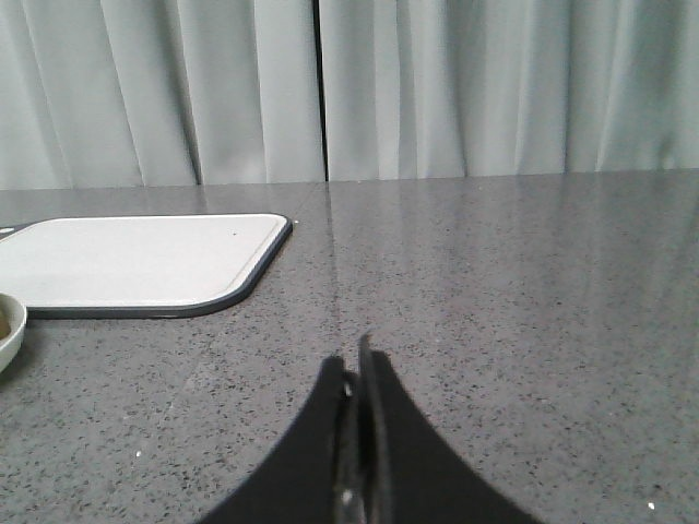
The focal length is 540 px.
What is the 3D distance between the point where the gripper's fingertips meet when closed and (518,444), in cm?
16.5

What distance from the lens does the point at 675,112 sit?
0.715 meters

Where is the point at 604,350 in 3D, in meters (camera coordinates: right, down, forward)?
(0.153, 0.060, 0.322)

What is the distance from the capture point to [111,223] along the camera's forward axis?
2.011 ft

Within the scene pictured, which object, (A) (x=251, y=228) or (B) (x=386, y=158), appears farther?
(B) (x=386, y=158)

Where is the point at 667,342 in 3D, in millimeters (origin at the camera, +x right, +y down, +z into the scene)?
(194, 56, 327)

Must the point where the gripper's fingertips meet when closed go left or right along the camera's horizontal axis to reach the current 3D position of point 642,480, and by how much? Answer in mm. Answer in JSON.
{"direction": "right", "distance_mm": 121}

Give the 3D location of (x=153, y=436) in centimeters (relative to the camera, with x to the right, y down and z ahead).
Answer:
(-9.6, 9.3, 27.1)

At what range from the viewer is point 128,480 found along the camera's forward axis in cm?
24.3

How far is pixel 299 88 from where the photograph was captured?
738 millimetres

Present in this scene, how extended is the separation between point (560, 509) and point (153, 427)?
0.194 m

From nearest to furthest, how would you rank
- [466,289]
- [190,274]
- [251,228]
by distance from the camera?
1. [466,289]
2. [190,274]
3. [251,228]

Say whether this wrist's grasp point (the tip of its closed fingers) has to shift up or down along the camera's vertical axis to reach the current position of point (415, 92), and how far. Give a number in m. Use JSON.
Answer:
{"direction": "up", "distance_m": 0.245}

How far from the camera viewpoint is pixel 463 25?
2.274ft

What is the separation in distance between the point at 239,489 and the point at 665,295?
0.398 metres

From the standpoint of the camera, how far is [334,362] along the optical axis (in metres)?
0.107

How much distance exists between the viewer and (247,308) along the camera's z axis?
15.80 inches

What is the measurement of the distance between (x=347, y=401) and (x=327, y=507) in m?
0.029

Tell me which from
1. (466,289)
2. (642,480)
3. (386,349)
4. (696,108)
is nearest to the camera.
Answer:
(642,480)

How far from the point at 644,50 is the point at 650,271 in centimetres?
39.0

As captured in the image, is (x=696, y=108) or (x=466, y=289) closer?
(x=466, y=289)

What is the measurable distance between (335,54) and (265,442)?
576 millimetres

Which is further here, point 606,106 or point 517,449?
point 606,106

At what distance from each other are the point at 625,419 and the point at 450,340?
108 millimetres

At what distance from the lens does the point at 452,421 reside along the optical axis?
10.56 inches

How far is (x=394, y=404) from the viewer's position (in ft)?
0.294

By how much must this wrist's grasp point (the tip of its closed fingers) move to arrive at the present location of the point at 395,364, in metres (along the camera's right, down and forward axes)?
(0.027, 0.036, 0.204)
